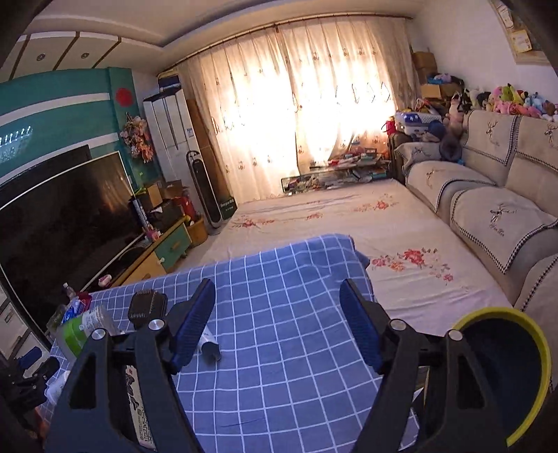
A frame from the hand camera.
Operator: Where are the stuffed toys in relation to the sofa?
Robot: The stuffed toys are piled along the top of the sofa's back.
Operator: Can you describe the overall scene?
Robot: This is a living room seen past two black gripper fingers, with a blue checked cloth spread over a surface in front. A large dark screen stands on the left, a light-colored sofa runs along the right, and bright curtains cover the window at the back. A pale covering with red floral patterns lies between the checked cloth and the window.
Operator: How far back from the lens is the spot at (209,344)?
Robot: About 0.20 m.
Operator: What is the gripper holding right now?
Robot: Nothing between its fingers.
Operator: Can you tell if the cloth at (279,348) is more than 0.38 m away from the camera?
Robot: No.
Operator: what is distance between the spot at (297,114) and the spot at (209,344)
Robot: About 2.52 m.
Operator: What's the 3D distance the cloth at (279,348) to the spot at (356,298)?
Robot: About 0.16 m.
